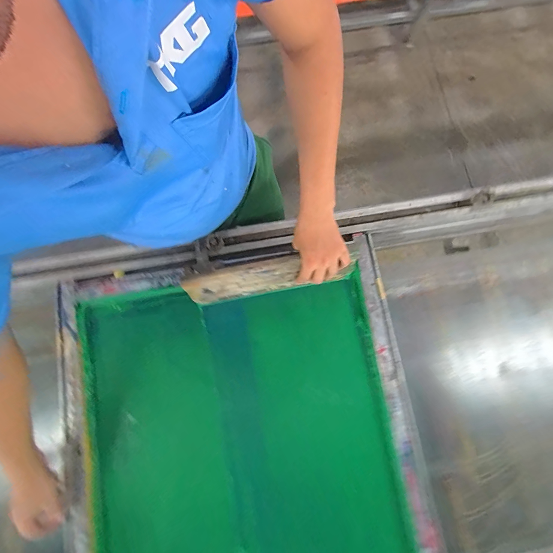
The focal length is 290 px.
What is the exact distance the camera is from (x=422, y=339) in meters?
0.611

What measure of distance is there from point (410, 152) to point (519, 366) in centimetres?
124.4

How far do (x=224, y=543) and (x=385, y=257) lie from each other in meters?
0.653

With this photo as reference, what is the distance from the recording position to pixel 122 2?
156 mm

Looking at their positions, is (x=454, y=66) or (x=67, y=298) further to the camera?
(x=454, y=66)

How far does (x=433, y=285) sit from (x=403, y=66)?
158.2cm

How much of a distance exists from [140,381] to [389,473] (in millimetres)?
520

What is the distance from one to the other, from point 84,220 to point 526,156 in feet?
6.353

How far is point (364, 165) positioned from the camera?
1.507m

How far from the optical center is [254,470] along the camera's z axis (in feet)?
1.834

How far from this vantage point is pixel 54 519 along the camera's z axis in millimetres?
496

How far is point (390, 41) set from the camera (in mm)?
1619

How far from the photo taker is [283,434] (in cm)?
59.0

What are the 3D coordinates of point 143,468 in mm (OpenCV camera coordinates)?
(-259, 373, 564)

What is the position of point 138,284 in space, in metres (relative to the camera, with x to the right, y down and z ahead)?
(-0.289, 0.016, 0.608)

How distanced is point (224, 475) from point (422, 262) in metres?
0.611

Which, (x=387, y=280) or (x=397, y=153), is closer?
(x=387, y=280)

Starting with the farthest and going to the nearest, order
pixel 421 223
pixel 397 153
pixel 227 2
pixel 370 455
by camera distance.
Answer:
1. pixel 397 153
2. pixel 421 223
3. pixel 370 455
4. pixel 227 2

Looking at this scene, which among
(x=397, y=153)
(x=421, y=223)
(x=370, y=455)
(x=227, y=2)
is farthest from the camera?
(x=397, y=153)

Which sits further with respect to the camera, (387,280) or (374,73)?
(374,73)

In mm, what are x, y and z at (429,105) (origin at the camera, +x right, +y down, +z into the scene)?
(837, -938, 1587)

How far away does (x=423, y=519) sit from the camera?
52.3cm

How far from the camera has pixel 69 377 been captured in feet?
1.881
